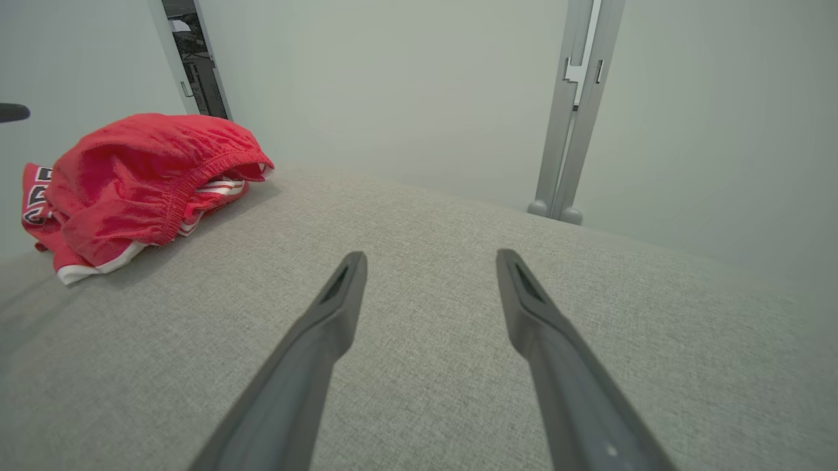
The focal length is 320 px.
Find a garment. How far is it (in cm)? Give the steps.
Location: (144, 170)
Opposite edges: (114, 122), (170, 242)
Size in the image = √((170 - 114)² + (242 - 122)²) = 132 px
Real size ≈ 11.7 cm
Depth = focal length · real size / size in the image = 320 · 11.7 / 132 = 28.4 cm
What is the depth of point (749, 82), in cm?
42.2
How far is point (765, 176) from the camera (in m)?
0.459
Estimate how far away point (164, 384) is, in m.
0.187
